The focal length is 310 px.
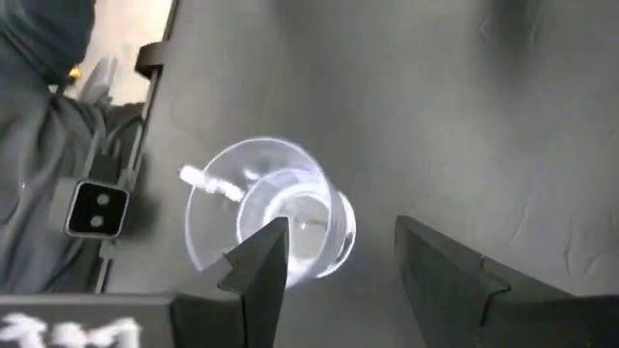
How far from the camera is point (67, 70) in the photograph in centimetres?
63.4

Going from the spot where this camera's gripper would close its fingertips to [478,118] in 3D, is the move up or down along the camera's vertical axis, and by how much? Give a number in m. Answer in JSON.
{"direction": "up", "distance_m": 0.055}

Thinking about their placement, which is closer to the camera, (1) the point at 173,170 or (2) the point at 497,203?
(2) the point at 497,203

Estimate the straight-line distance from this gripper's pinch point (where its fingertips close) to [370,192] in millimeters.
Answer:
105

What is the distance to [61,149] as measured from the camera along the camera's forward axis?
0.533 m

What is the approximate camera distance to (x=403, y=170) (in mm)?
207

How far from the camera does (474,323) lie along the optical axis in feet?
0.206

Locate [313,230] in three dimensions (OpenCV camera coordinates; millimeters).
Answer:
(1, 36, 204)

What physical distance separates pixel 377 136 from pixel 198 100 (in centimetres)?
16.1

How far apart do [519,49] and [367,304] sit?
19.1 centimetres

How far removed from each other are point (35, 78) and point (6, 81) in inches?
2.33

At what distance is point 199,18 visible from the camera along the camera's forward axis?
0.984ft

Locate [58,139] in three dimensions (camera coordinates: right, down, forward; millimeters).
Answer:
(-439, -62, 538)

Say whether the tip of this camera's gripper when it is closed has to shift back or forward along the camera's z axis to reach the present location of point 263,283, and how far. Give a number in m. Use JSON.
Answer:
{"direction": "back", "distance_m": 0.037}

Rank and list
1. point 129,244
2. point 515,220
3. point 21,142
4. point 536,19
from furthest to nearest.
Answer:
point 21,142
point 129,244
point 536,19
point 515,220

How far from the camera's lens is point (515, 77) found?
0.199m

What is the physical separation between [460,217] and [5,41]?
0.750m

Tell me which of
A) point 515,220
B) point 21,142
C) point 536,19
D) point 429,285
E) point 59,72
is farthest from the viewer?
point 59,72

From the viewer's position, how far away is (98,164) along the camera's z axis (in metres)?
0.251

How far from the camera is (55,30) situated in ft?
1.860

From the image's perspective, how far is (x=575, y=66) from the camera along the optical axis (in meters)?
0.189

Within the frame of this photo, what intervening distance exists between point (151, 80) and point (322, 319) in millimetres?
267

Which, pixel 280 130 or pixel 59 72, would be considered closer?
pixel 280 130

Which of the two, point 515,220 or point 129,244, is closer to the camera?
point 515,220

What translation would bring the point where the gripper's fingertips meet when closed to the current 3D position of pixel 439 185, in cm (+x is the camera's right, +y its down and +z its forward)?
(7.0, -1.2, 8.9)

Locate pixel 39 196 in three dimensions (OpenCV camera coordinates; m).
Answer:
(-0.429, 0.033, 0.489)

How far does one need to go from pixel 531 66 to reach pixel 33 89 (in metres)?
0.759
